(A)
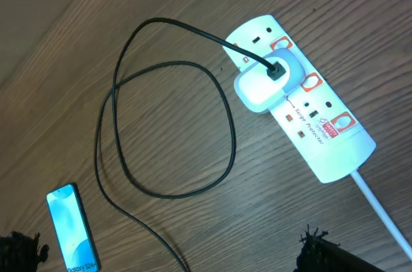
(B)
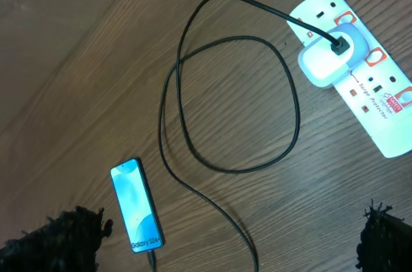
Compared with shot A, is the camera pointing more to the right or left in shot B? Left
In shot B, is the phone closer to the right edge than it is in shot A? Yes
